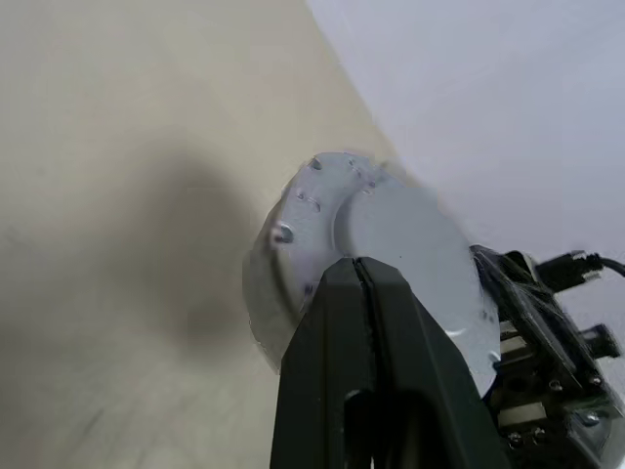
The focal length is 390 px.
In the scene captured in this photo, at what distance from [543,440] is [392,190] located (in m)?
0.105

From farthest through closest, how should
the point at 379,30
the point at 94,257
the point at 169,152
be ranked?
the point at 379,30 > the point at 169,152 > the point at 94,257

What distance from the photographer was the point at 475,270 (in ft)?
0.441

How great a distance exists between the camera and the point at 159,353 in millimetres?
169

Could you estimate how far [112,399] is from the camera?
0.483 ft

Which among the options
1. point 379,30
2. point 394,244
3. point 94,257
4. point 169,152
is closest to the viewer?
point 394,244

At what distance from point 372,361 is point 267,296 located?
4.6cm

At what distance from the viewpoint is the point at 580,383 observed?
5.29 inches

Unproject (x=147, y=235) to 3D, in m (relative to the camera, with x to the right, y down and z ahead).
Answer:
(-0.081, 0.000, 0.189)

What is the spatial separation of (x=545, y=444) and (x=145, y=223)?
7.58 inches

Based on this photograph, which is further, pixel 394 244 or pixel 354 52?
pixel 354 52

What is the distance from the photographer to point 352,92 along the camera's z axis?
0.594 meters

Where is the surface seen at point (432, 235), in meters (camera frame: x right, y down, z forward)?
(0.042, 0.000, 0.134)

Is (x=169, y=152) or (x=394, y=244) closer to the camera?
(x=394, y=244)

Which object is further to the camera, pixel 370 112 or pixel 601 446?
pixel 370 112

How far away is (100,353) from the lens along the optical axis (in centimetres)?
15.0

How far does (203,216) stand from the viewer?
0.739ft

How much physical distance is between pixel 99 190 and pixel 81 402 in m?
0.091

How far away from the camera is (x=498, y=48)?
559 mm

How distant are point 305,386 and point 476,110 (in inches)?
26.23

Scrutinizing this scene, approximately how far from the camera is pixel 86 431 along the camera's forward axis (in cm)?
13.7

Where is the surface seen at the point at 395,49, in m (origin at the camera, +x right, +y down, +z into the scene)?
(0.123, -0.278, 0.568)

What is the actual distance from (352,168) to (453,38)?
531mm
